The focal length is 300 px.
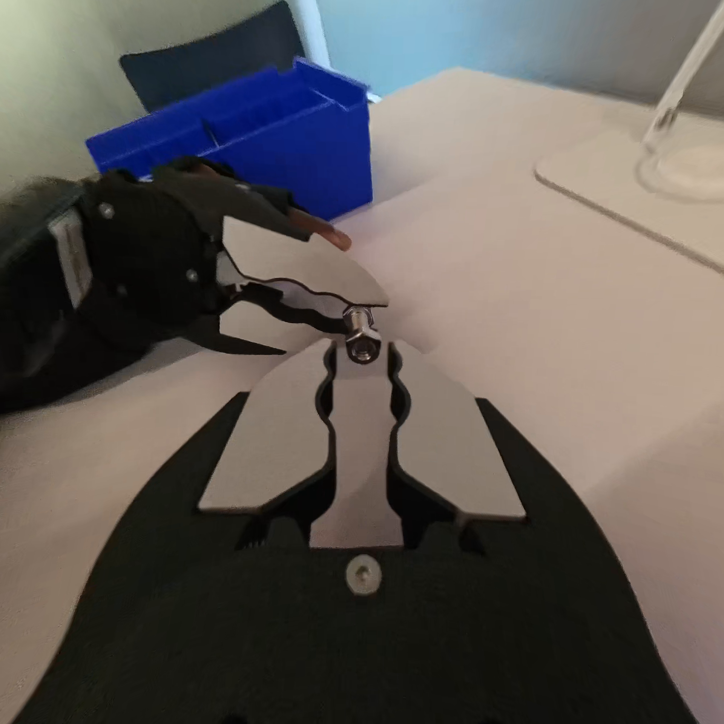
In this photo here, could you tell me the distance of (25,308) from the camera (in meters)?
0.094

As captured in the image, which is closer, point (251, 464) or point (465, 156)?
point (251, 464)

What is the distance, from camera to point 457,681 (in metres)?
0.039

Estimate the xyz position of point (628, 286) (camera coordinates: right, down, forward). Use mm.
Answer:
(190, -54, 217)

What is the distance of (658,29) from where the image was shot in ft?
1.078

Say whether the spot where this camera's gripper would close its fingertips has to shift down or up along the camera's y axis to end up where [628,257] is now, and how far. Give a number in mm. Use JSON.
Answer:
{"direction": "up", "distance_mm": 69}

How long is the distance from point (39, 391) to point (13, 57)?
115.6cm

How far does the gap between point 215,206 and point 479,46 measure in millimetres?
657

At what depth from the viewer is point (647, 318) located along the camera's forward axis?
0.200m

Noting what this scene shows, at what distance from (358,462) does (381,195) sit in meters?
0.303

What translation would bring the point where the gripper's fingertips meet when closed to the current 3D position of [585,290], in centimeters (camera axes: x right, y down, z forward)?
(16.3, -4.1, 7.9)

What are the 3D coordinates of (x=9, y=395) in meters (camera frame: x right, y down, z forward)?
(-0.282, 0.027, 0.242)

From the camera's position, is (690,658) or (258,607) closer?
(258,607)

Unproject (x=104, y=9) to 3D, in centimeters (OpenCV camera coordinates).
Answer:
(-67.3, -92.0, 79.4)

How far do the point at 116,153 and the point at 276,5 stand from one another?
0.831 meters

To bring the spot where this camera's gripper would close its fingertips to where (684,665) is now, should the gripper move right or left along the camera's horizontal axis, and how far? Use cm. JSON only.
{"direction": "right", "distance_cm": 12.4}

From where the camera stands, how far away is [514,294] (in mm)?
233

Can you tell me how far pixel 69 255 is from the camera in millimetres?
125

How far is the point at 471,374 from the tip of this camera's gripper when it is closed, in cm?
9.6

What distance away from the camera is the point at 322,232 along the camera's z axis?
17.2 cm

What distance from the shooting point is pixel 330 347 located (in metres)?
0.116

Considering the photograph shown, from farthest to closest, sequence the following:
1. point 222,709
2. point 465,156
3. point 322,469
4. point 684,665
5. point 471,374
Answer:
point 465,156 → point 471,374 → point 684,665 → point 322,469 → point 222,709

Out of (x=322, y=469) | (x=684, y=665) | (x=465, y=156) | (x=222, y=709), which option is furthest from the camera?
(x=465, y=156)

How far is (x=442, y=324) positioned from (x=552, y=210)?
0.166m

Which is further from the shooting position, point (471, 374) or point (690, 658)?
point (471, 374)

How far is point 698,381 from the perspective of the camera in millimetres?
172
